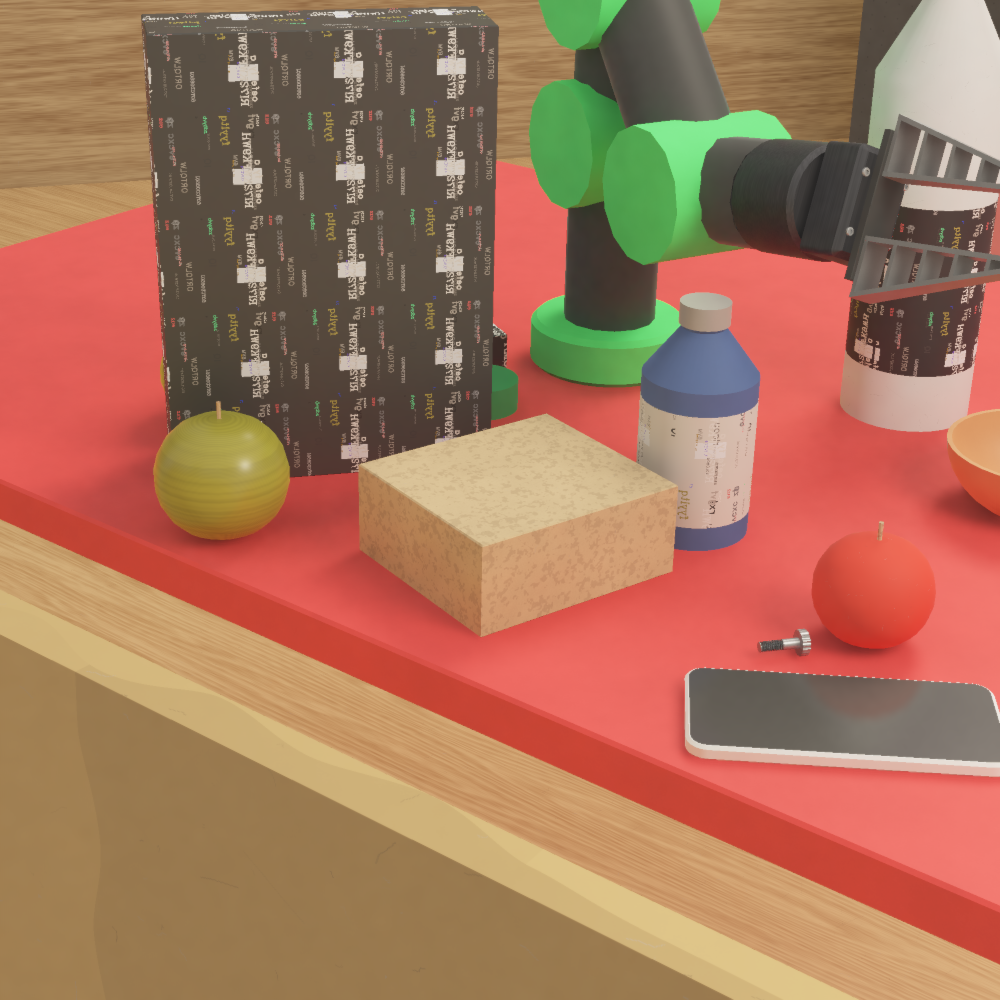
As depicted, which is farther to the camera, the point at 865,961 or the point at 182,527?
the point at 865,961

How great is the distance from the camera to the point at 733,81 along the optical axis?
431.5 centimetres

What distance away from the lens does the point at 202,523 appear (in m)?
1.06

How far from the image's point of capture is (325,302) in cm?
112.2

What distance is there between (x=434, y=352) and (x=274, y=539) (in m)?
0.16

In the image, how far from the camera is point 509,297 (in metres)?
1.48

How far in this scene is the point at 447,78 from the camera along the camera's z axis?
1078mm

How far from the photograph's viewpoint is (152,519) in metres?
1.11

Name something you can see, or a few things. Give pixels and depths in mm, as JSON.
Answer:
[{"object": "box", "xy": [516, 521], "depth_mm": 993}, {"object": "phone", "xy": [842, 722], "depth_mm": 908}]

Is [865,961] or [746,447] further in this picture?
[865,961]

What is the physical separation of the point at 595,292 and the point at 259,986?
0.78m

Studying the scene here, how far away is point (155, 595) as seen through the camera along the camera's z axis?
7.716ft

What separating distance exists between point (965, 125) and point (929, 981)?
0.89 meters

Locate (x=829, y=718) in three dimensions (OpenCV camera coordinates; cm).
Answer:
(16.3, 10.8, 91.1)

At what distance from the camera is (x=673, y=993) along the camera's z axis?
18.87 inches

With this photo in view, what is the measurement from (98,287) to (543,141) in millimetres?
411

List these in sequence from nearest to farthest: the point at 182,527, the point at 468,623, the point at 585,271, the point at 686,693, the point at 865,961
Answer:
the point at 686,693 < the point at 468,623 < the point at 182,527 < the point at 585,271 < the point at 865,961

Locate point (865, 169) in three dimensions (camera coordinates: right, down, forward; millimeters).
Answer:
(204, -185, 1031)
